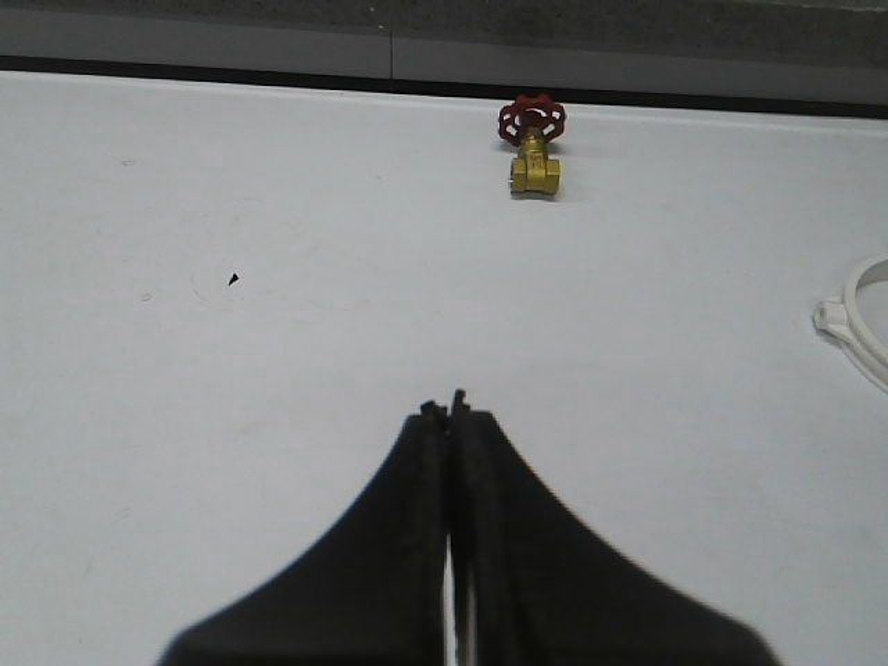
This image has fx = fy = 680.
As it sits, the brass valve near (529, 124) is 4.4 centimeters tall.
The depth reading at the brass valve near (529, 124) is 51.5 centimeters.
